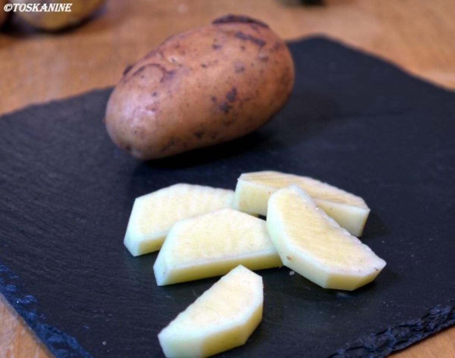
Query: Test: the dirty potato at (200, 89) width greater than 0.08m?
Result: nope
Query: Could a parallel gripper set to 0.05m close around the cut potato piece at (316, 189)?
Result: yep
Query: Is the cut potato piece at (316, 189) the larger one, or is the dirty potato at (200, 89)? Reply in plain English.
Result: Probably the dirty potato.
Query: camera to the dirty potato at (200, 89) distance pls
Reply in plain English.
Result: The depth is 0.549m.
